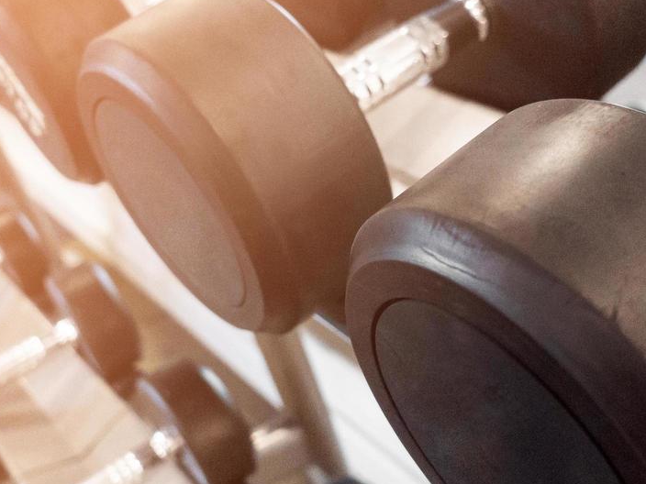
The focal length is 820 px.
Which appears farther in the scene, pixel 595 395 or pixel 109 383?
pixel 109 383

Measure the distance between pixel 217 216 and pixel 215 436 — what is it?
372 millimetres

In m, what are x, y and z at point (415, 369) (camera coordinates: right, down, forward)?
(0.05, 0.07, 0.43)

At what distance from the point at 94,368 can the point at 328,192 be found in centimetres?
69

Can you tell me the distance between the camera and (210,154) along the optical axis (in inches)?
23.2

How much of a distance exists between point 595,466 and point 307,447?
0.79 metres

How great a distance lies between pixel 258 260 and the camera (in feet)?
2.01

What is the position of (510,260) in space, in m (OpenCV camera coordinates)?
(0.08, 0.01, 0.34)

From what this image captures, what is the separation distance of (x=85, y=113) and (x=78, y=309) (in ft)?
1.40

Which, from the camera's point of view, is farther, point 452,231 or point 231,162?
point 231,162

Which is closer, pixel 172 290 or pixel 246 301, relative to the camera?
pixel 246 301

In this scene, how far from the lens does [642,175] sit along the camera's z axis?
0.37 m

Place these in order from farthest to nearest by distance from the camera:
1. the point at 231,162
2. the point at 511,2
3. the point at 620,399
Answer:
the point at 511,2, the point at 231,162, the point at 620,399

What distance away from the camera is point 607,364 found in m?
0.32

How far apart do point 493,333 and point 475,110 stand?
56 cm

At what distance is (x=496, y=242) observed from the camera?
0.35 m

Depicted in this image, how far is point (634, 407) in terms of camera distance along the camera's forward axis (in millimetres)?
321

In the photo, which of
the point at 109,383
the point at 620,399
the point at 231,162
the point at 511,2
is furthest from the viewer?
the point at 109,383

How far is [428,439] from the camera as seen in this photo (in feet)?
1.56

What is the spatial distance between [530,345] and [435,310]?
61 millimetres

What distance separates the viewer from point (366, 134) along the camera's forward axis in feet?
2.04

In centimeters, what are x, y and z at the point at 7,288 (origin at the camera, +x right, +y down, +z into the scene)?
(-50, 7, 134)

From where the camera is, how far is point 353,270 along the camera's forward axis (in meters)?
0.43
